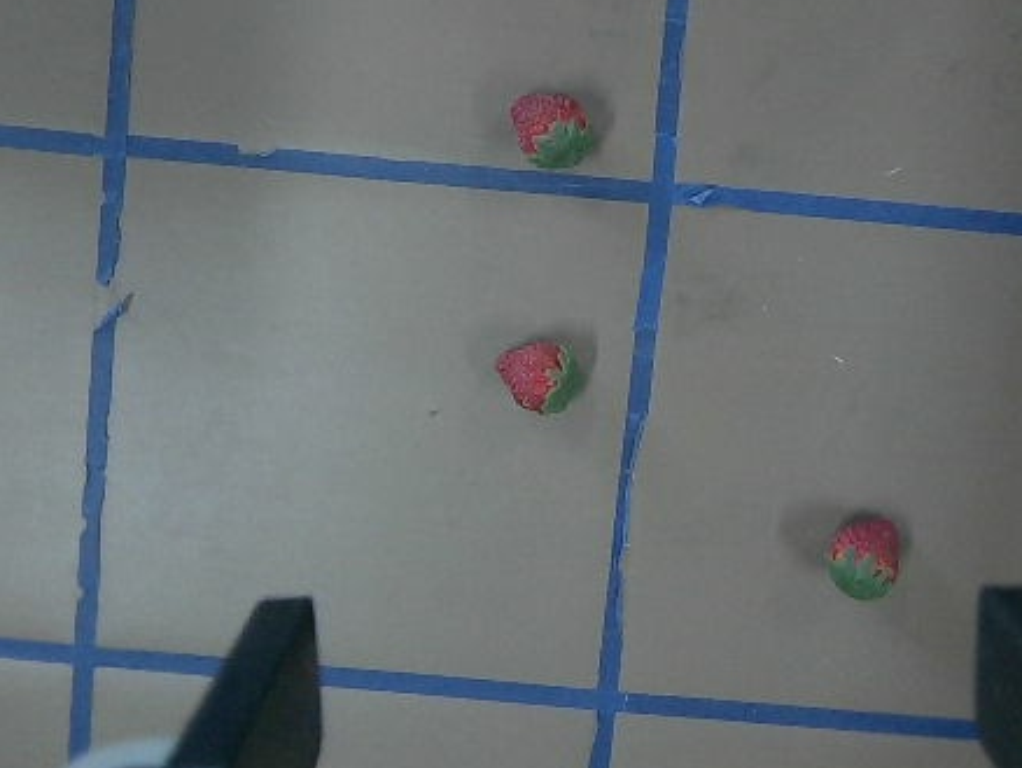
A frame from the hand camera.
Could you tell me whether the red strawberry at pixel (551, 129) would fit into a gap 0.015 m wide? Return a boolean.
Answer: False
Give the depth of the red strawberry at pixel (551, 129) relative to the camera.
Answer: About 45.1 cm.
